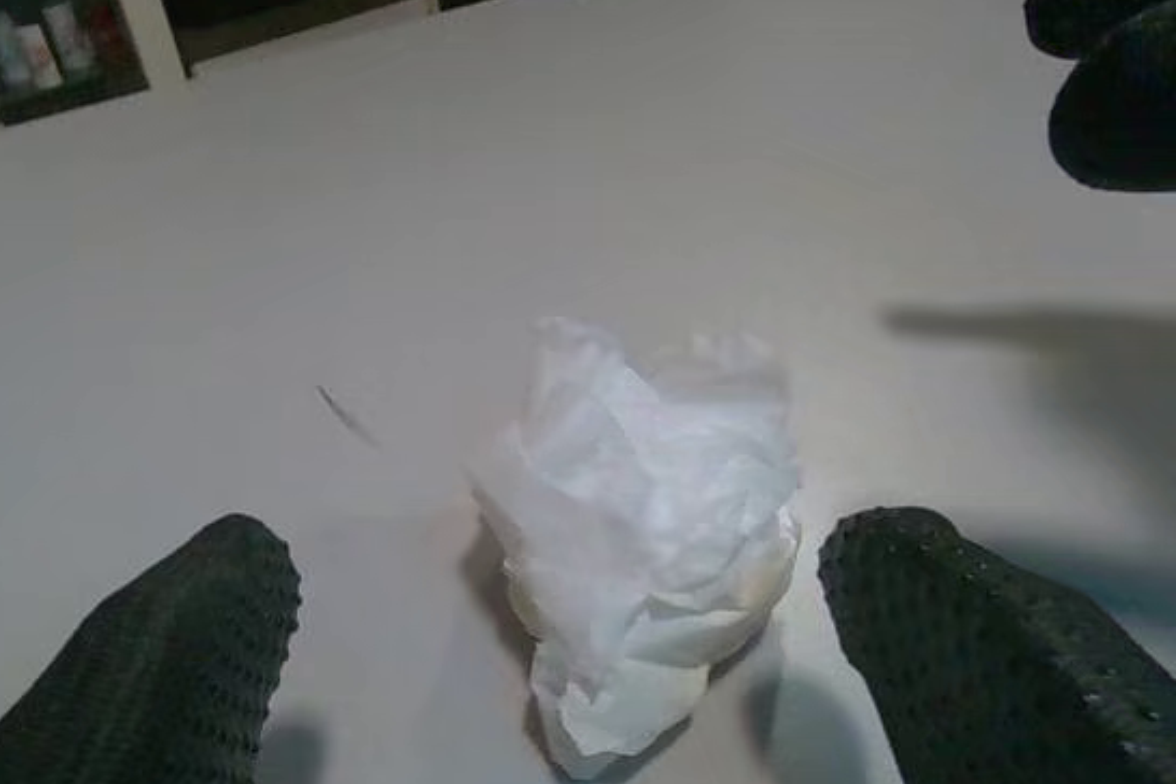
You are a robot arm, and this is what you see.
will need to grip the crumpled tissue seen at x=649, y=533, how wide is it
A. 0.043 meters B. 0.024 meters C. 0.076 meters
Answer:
A
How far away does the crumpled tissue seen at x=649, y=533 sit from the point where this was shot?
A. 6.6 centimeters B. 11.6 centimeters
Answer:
B
